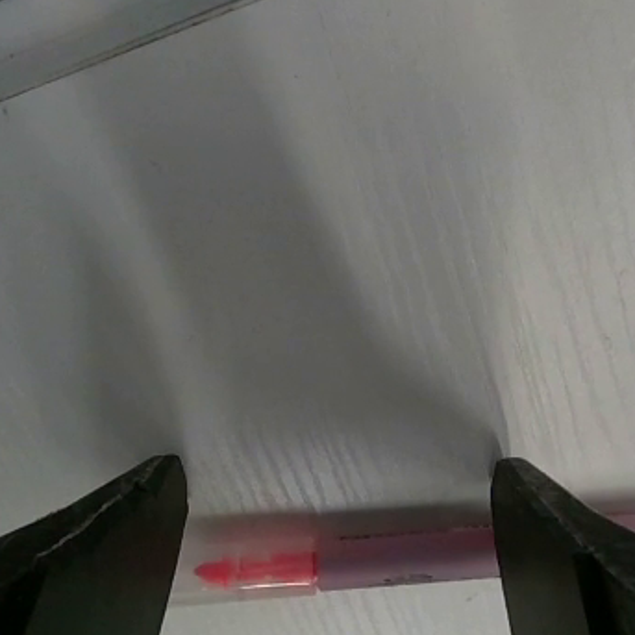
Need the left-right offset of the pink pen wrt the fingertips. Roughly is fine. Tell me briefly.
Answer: Relative to the jaws, the side-to-side position of the pink pen is 2cm left.
